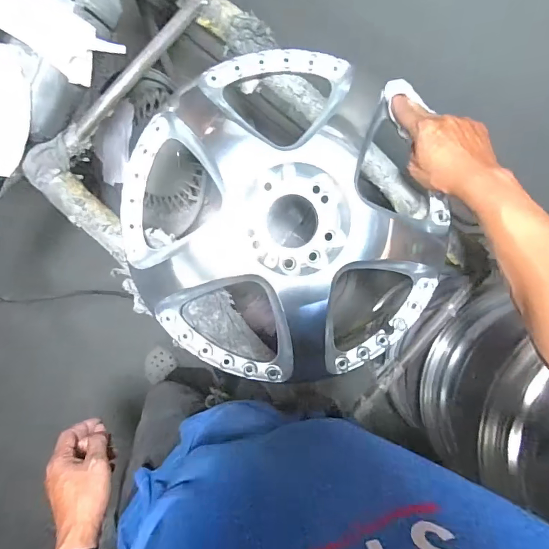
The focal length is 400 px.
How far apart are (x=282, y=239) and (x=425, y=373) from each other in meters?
0.55

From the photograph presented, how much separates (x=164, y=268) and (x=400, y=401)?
0.77 meters

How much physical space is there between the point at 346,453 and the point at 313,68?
463 mm

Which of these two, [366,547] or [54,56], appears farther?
[54,56]

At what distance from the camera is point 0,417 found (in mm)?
1546

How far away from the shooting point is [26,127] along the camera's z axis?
0.48 m

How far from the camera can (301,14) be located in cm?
80.3

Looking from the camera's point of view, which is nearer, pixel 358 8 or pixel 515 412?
pixel 515 412

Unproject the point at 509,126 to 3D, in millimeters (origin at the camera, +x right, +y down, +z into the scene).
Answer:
(378, -238, 638)

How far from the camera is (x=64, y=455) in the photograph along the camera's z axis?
483 mm

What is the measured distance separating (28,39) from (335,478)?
0.56 m

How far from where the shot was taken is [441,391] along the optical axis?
0.85m

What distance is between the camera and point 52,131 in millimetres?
508

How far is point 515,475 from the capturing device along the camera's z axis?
0.63m

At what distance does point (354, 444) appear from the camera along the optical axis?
35.6 cm

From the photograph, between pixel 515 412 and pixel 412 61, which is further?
pixel 412 61

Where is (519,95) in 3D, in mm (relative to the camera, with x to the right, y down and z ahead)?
(376, -275, 609)

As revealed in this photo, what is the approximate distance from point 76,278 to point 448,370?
3.659ft

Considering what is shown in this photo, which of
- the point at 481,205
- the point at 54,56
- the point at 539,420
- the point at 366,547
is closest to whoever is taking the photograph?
the point at 366,547

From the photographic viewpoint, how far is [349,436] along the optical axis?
0.37m

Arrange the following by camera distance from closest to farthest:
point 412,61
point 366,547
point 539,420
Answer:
point 366,547 → point 539,420 → point 412,61

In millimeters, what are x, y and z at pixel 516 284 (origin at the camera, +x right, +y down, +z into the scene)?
(233, 10, 381)

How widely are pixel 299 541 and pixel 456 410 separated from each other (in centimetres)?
67.1
